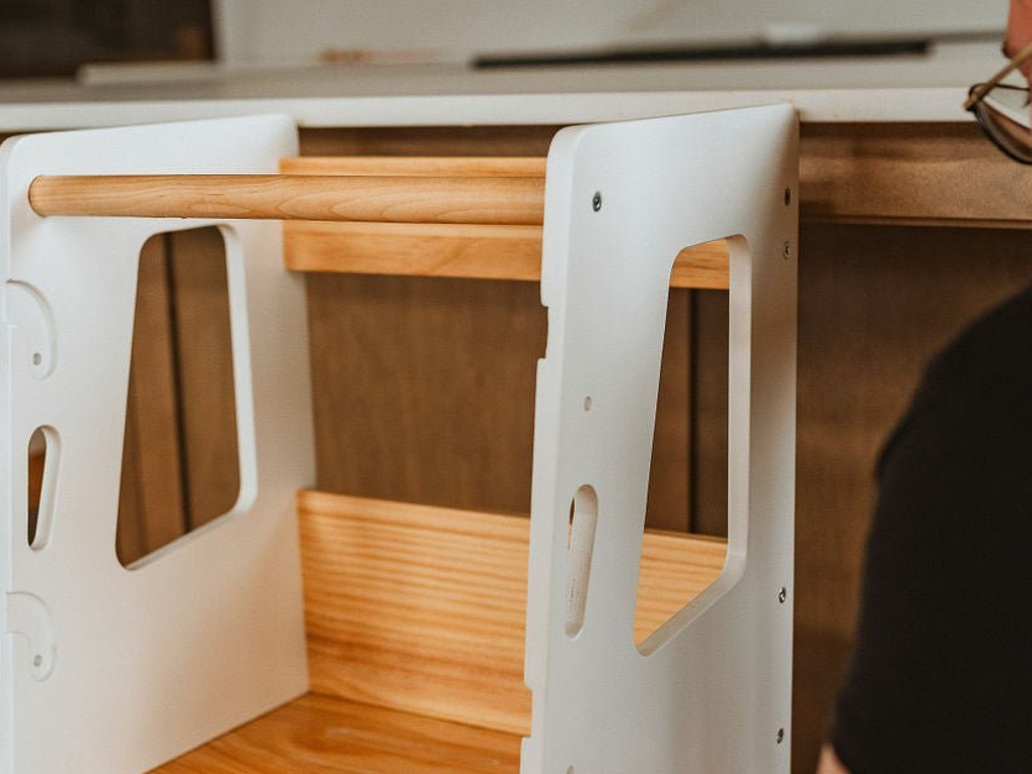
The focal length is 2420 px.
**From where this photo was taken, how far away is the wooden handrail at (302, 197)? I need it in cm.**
175.6

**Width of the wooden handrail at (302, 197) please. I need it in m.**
0.033

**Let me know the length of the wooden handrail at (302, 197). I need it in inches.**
14.6

